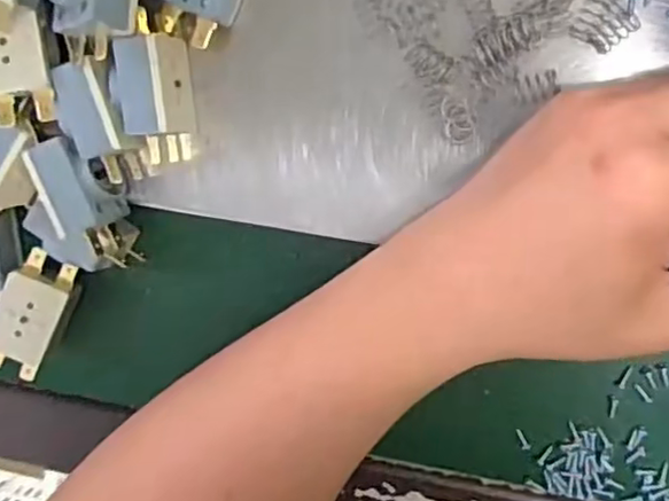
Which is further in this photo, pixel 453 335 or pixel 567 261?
pixel 453 335

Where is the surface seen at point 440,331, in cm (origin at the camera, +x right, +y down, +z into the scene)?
(3.5, 2.6, 22.9)

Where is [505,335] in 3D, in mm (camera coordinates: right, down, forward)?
(54, 27, 219)

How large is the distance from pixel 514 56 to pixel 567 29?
0.90 inches

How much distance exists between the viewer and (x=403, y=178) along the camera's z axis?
0.271 metres

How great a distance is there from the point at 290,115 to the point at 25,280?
0.456 feet

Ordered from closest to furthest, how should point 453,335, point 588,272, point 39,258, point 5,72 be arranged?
1. point 588,272
2. point 453,335
3. point 5,72
4. point 39,258

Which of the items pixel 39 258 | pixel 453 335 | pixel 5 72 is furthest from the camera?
pixel 39 258

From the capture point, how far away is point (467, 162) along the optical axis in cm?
26.0

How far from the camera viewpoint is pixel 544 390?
0.302 m

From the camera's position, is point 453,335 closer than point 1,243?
Yes

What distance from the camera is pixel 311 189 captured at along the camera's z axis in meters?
0.285

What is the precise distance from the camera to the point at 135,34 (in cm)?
26.5

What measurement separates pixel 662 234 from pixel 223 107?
0.181 m

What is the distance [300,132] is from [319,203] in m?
0.030

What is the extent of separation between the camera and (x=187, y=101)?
0.289m

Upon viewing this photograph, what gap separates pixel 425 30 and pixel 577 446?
0.190 m

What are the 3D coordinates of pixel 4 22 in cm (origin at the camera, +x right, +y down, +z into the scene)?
(-11.7, -8.3, 26.4)

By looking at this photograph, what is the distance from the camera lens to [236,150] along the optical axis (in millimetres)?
291

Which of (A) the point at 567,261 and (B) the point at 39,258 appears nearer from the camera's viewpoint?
(A) the point at 567,261

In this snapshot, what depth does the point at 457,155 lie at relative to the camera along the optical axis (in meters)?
0.261

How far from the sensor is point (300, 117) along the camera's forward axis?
28.4 cm

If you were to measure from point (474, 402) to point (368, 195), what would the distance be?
0.105 meters
